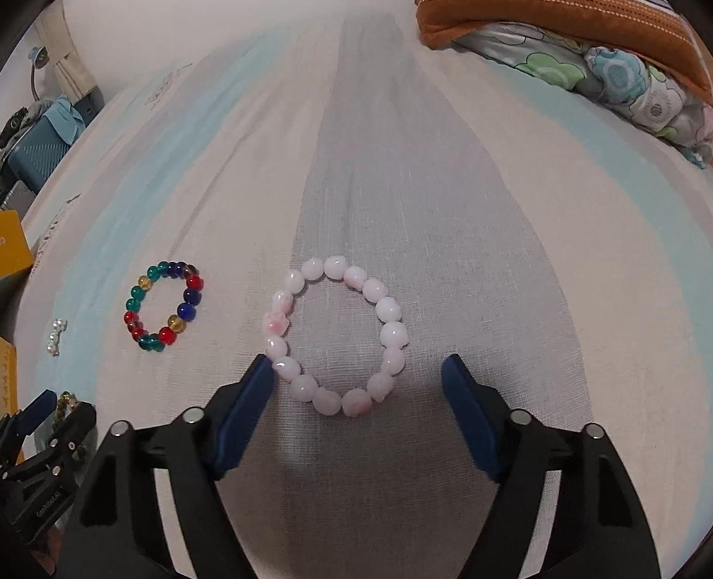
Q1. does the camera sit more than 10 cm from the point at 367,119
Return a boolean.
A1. true

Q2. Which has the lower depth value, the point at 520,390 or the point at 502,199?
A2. the point at 520,390

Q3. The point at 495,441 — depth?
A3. 6.2 cm

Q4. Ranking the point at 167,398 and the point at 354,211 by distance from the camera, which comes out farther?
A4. the point at 354,211

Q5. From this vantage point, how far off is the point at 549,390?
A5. 10.4 cm

